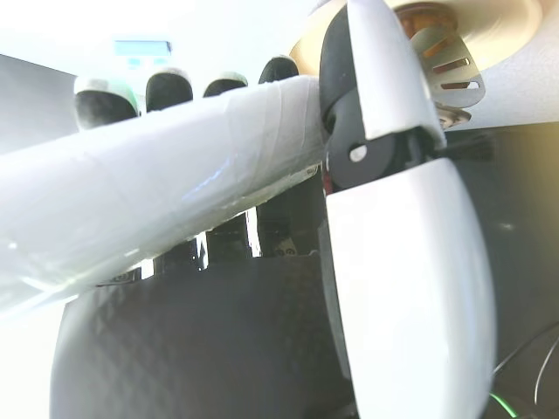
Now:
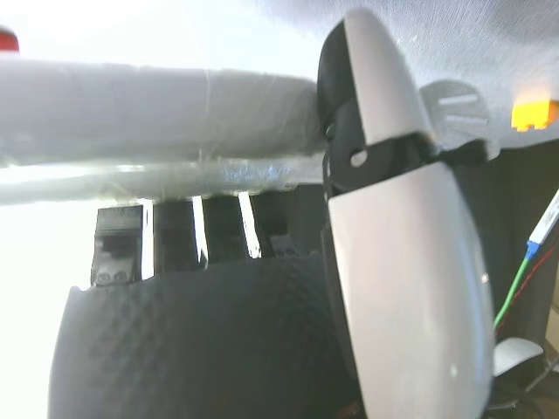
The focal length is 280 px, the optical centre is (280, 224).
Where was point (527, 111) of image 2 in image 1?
out of view
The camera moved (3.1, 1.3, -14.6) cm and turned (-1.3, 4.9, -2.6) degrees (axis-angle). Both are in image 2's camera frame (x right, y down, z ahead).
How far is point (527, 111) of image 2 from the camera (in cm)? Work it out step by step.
In image 1: out of view, so can't triangulate
Depth ≈ 24.5 cm
